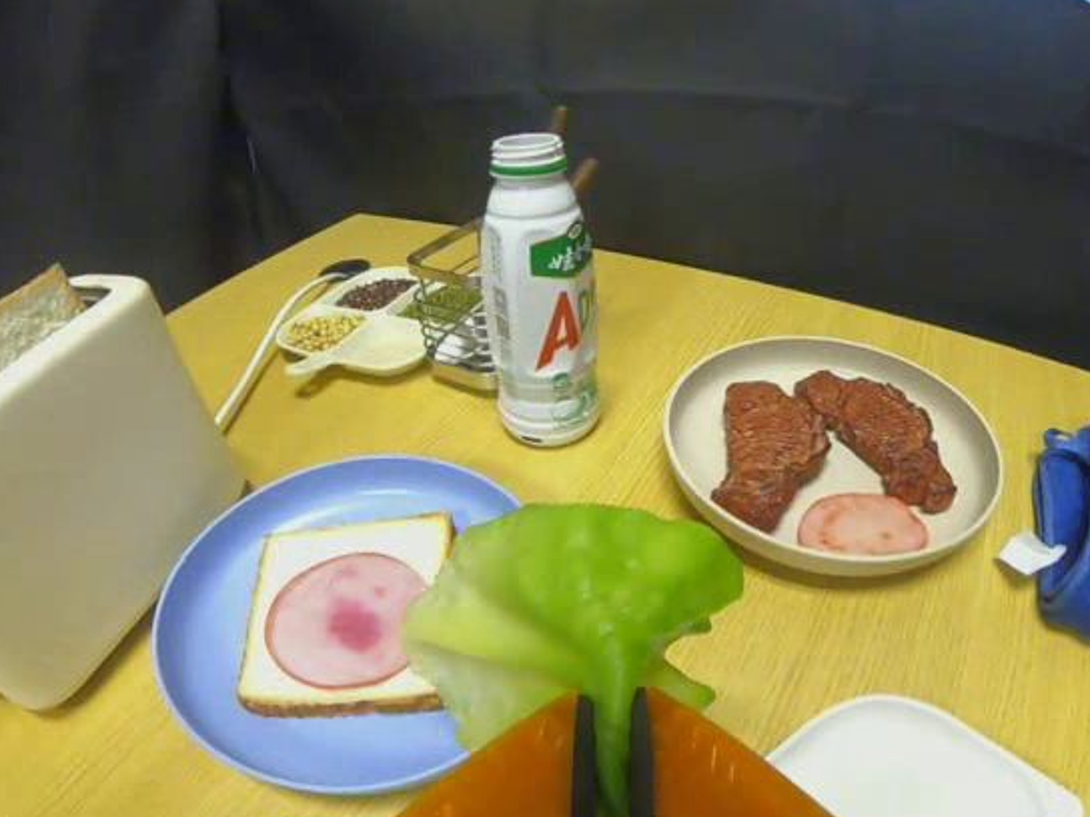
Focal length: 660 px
How wide should I open the fingers to get around the white bottle at <539, 295> in centimetres? Answer in a sentence.
Answer: I'd put it at 6.0cm.
What is the Euclidean distance between the white square tray at <918, 787> and the small condiment dish at <349, 331> in centimetres? Tell me briefly.
Answer: Best guess: 53.5cm.
The bread slice at <295, 675> is how far from the green lettuce leaf at <564, 603> in centimetres? Tell me briefly.
Answer: 18.8cm
In this image, which is closer: the beige plate at <966, 455> or the small condiment dish at <349, 331>? Tell me briefly.
Answer: Closer: the beige plate
